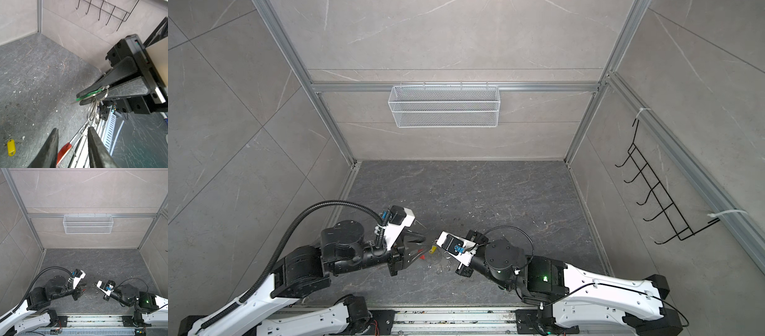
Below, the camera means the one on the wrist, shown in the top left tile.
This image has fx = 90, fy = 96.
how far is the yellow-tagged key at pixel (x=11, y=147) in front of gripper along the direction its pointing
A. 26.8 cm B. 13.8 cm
B. 13.8 cm
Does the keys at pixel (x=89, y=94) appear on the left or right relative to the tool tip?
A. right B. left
A. right
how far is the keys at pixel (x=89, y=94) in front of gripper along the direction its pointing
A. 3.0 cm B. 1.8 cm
A. 3.0 cm
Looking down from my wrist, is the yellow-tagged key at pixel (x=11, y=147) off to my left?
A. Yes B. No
A. Yes
